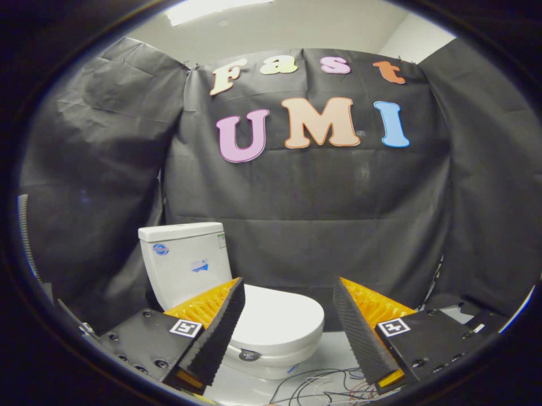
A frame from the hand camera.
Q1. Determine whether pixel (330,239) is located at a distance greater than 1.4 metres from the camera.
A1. no

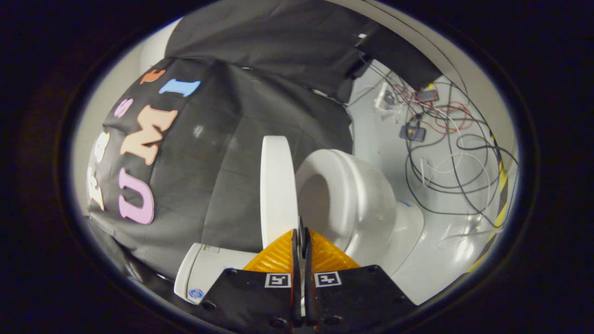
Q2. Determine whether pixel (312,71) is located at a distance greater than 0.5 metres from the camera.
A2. yes

